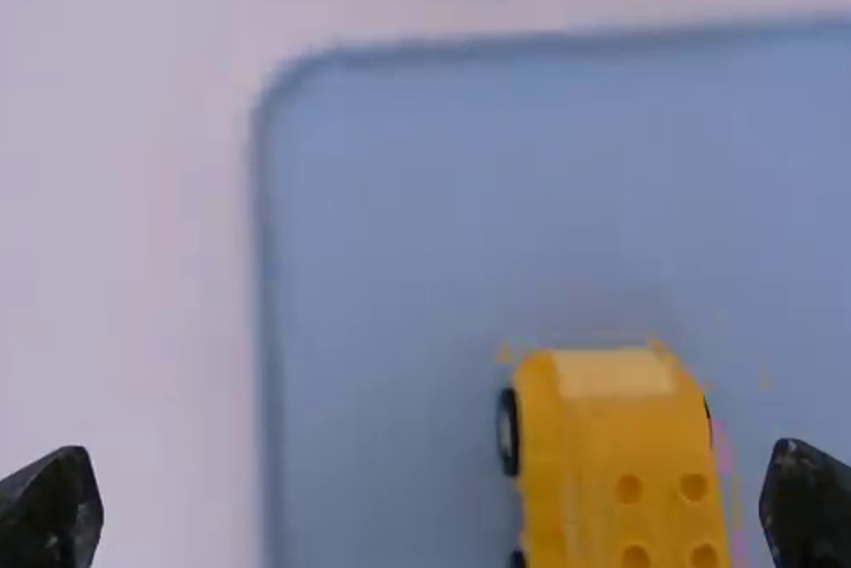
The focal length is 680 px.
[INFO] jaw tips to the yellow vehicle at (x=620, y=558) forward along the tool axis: 0.040 m
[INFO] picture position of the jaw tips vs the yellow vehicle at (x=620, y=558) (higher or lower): Higher
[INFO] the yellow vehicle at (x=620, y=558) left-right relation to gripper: Right
